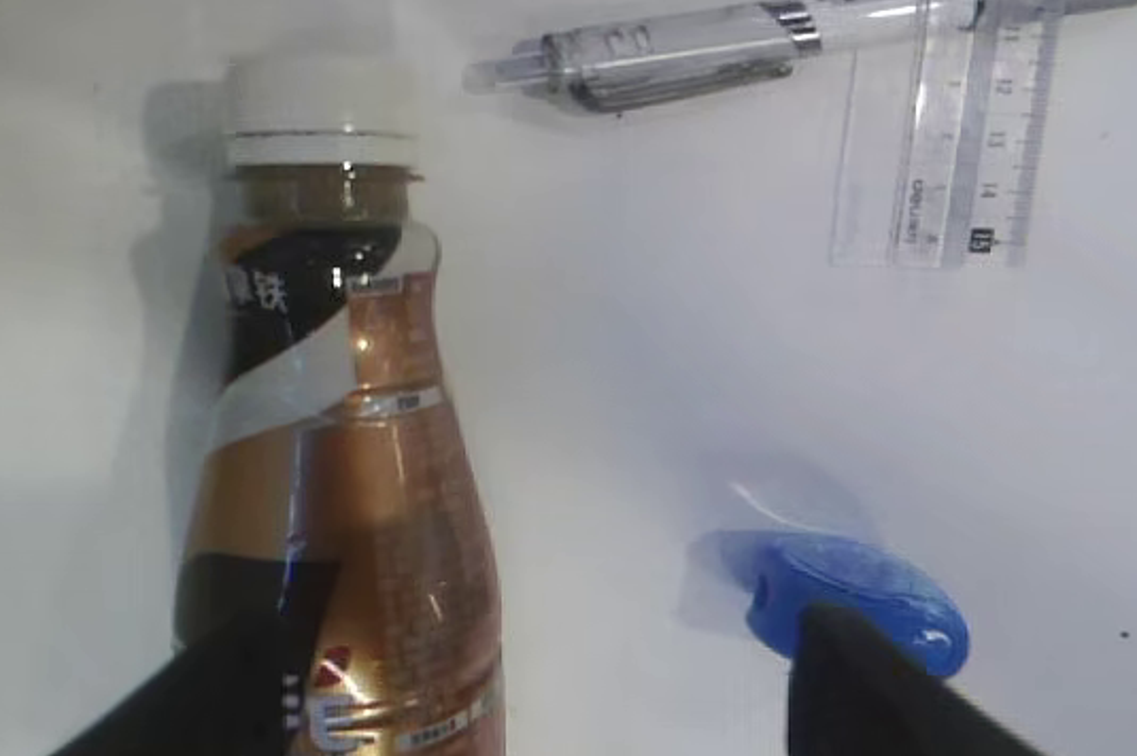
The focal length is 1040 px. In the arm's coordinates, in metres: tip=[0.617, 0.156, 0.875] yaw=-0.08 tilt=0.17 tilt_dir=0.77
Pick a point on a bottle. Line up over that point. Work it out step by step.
Bottle: at (360, 502)
Where the gripper would land: (480, 439)
Offset right in the image ≈ -0.022 m
Offset up in the image ≈ 0.004 m
Image right, in the arm's axes = (cos(yaw), sin(yaw)) = (cos(-0.08), sin(-0.08)) = (0.997, -0.080)
Image up, in the arm's axes = (-sin(yaw), cos(yaw)) = (0.080, 0.997)
Move = offset right × image right + offset up × image up = -0.022 × (0.997, -0.080) + 0.004 × (0.080, 0.997) = (-0.022, 0.006) m
Target = tip + move = (0.617, 0.156) + (-0.022, 0.006) = (0.595, 0.162) m
Distance to move = √((-0.022)² + 0.006²) = 0.023 m
Lined up to begin with (within 0.02 m)? 0.023 ≥ 0.02, so no
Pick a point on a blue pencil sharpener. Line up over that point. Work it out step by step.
Blue pencil sharpener: at (859, 587)
Where the gripper would land: (480, 439)
Offset right in the image ≈ 0.072 m
Offset up in the image ≈ -0.023 m
Image right, in the arm's axes = (cos(yaw), sin(yaw)) = (cos(-0.08), sin(-0.08)) = (0.997, -0.080)
Image up, in the arm's axes = (-sin(yaw), cos(yaw)) = (0.080, 0.997)
Move = offset right × image right + offset up × image up = 0.072 × (0.997, -0.080) + (-0.023) × (0.080, 0.997) = (0.070, -0.029) m
Target = tip + move = (0.617, 0.156) + (0.070, -0.029) = (0.687, 0.127) m
Distance to move = √(0.070² + (-0.029)²) = 0.076 m
Lined up to begin with (within 0.02 m)? 0.076 ≥ 0.02, so no
